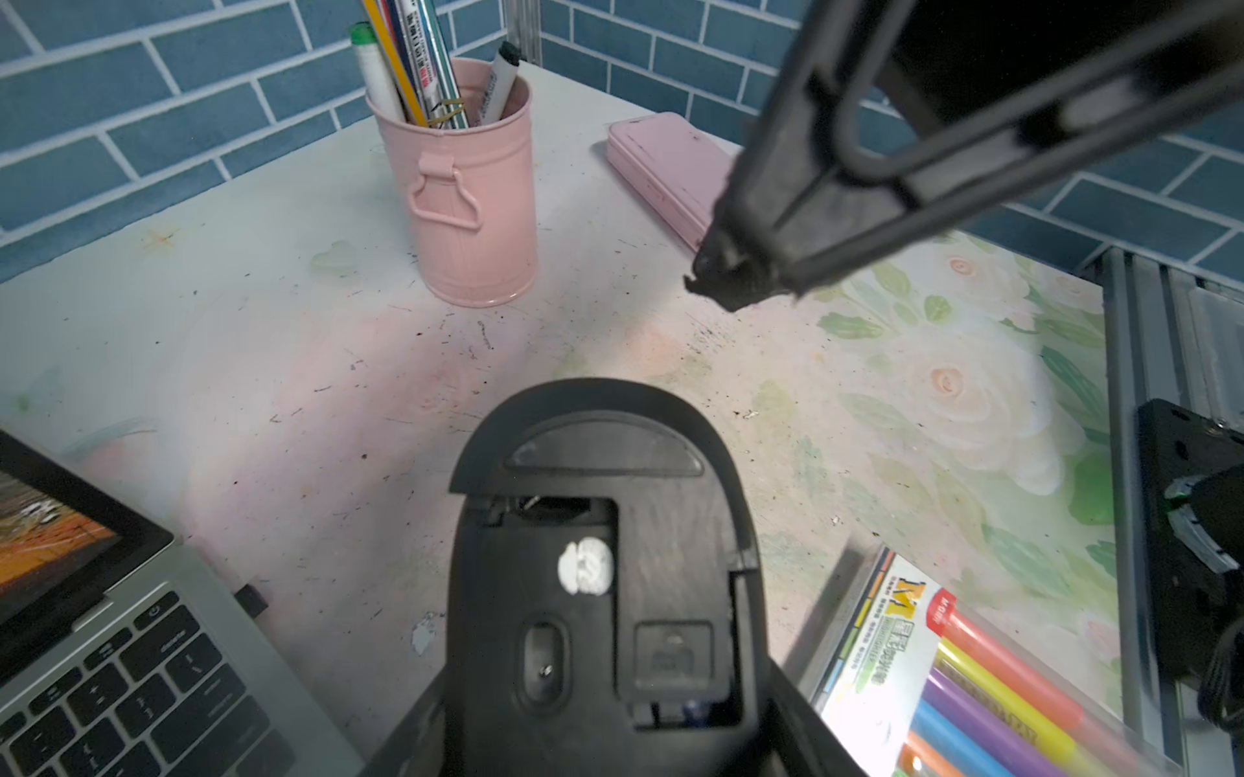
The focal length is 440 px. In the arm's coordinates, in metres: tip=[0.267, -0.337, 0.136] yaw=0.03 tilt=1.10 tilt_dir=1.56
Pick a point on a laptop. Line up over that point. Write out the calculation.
Laptop: pixel (149, 684)
Going straight down, the gripper lands at: (608, 662)
Error right in the image ≈ -0.186 m
Error up in the image ≈ 0.007 m (as if seen from straight overhead; perspective puts the point's pixel below the landing spot)
Image right, in the arm's axes = (cos(yaw), sin(yaw)) = (cos(0.03), sin(0.03)) = (1.000, 0.030)
Image up, in the arm's axes = (-sin(yaw), cos(yaw)) = (-0.030, 1.000)
Move = error right × image right + error up × image up = -0.186 × (1.000, 0.030) + 0.007 × (-0.030, 1.000) = (-0.186, 0.001) m
New position = tip + move = (0.267, -0.337) + (-0.186, 0.001) = (0.081, -0.336) m
Length of the move = √((-0.186)² + 0.001²) = 0.186 m
Lined up before the move (within 0.02 m)? 0.186 ≥ 0.02, so no
